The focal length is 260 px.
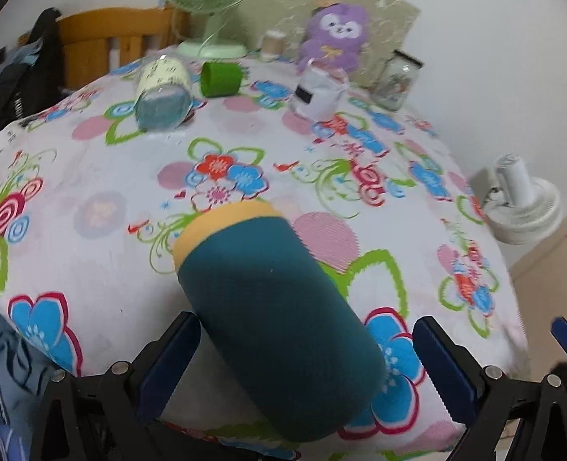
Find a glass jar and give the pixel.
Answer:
(162,94)

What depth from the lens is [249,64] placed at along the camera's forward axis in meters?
0.47

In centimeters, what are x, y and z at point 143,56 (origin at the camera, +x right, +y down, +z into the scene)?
(-44.1, -53.2, 56.4)

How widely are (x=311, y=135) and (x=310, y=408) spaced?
0.29 meters

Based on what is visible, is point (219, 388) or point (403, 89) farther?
point (403, 89)

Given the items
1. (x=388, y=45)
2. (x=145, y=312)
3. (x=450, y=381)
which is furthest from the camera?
(x=388, y=45)

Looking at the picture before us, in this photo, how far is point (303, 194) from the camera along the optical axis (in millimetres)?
227

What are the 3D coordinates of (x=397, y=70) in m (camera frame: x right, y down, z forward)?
(0.234, -0.347, 0.433)

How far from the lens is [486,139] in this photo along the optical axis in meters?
0.59

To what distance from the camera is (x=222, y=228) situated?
102mm

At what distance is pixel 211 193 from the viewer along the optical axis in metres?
0.20

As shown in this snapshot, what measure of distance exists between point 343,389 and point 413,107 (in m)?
0.75

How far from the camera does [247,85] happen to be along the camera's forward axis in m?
0.38

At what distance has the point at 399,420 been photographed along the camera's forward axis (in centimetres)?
11.6

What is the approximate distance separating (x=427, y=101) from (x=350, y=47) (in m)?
0.29

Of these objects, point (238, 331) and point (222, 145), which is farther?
point (222, 145)

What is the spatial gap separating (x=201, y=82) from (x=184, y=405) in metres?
0.38

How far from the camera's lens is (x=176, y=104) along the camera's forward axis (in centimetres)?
22.1

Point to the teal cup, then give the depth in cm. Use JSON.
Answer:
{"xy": [278, 325], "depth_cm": 8.9}
